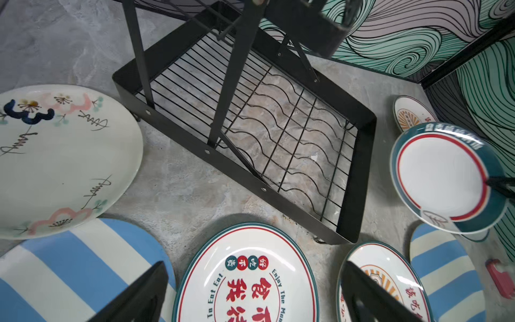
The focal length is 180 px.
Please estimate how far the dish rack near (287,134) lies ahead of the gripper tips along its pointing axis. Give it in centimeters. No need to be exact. 29 cm
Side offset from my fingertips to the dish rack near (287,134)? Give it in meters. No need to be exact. 0.07 m right
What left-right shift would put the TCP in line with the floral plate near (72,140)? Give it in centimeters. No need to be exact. 25 cm left
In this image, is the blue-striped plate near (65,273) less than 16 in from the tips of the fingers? Yes
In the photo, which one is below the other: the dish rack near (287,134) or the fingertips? The fingertips
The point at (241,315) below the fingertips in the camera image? Yes
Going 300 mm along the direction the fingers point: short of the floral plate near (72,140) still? No
